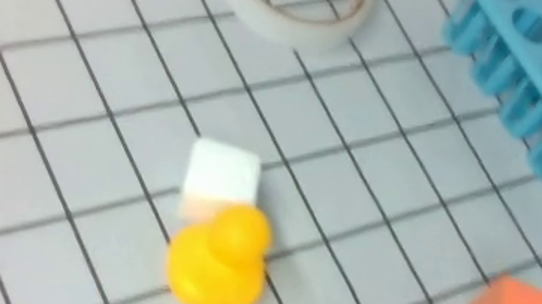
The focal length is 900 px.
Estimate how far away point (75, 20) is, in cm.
47.4
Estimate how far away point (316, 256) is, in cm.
46.2
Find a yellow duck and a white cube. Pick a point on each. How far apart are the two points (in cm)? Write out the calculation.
Yellow duck: at (217, 267), depth ~ 41.5 cm
White cube: at (223, 172), depth ~ 43.6 cm
Difference in the image plane ~ 4.5 cm
Depth difference = 43.6 - 41.5 = 2.1 cm
Total distance = sqrt(difference in the image plane**2 + depth difference**2) = sqrt(4.5**2 + 2.1**2) = 5.0 cm
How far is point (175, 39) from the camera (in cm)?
49.1
